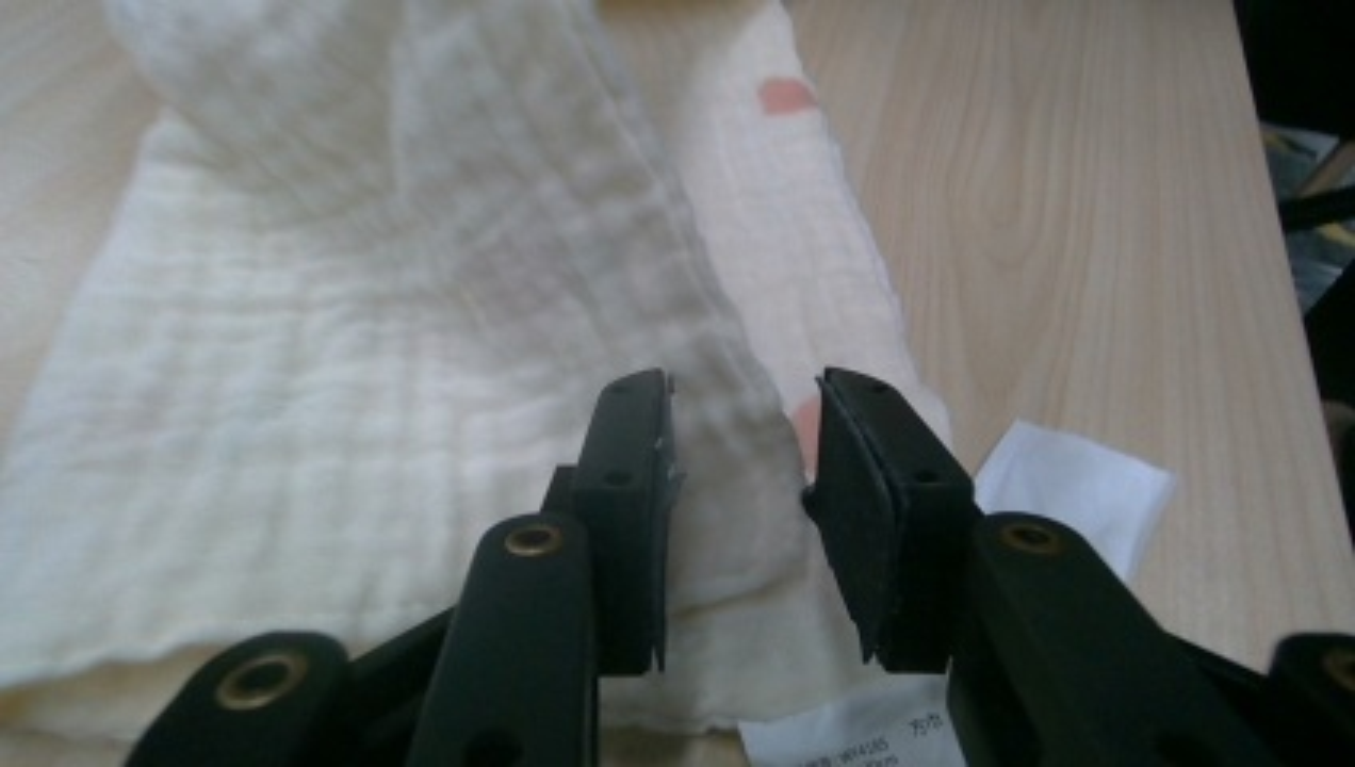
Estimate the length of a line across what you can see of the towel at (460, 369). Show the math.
True size ~ 13.7 cm
Edge pixels: (43, 369), (912, 369)
Apparent size = 912 - 43 = 869 px
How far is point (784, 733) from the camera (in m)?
0.085
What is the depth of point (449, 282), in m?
0.121
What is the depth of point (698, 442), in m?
0.102
